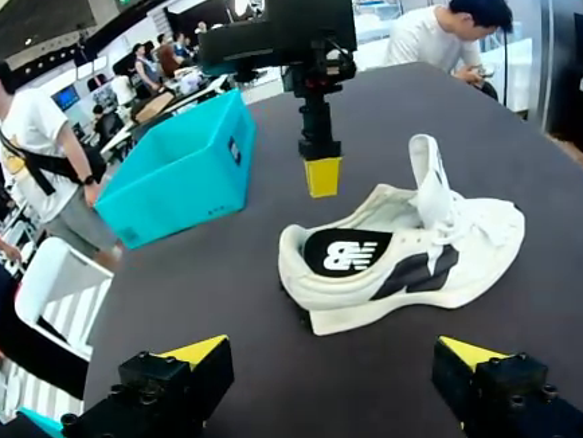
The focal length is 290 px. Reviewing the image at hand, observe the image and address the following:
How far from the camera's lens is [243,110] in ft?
2.30

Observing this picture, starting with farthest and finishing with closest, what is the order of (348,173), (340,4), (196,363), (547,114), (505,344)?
1. (547,114)
2. (348,173)
3. (505,344)
4. (340,4)
5. (196,363)

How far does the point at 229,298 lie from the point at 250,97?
2422 millimetres

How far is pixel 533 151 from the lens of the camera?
0.38 metres

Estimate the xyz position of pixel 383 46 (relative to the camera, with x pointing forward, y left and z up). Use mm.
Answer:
(1170, -420, 867)

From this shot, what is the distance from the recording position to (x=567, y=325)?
0.18 meters

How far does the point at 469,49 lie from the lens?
0.93 m

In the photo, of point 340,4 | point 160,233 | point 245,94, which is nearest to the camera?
point 340,4

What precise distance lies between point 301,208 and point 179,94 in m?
2.18

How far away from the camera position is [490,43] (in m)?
1.78

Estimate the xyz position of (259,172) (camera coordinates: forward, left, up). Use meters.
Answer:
(0.601, 0.069, 0.099)

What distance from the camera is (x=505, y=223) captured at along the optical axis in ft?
0.80

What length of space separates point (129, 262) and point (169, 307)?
0.21 metres

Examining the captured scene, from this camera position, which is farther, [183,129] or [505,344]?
[183,129]

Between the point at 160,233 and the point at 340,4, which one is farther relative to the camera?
the point at 160,233

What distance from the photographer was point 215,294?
0.40m

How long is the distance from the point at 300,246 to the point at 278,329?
0.391 feet

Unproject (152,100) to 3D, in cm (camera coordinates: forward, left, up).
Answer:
(197.8, 116.0, 96.1)

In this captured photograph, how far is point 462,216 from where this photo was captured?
0.809 feet

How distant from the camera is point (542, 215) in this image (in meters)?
0.29

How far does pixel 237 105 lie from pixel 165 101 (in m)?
1.71

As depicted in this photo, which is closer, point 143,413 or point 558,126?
point 143,413

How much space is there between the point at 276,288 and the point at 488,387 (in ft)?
1.07
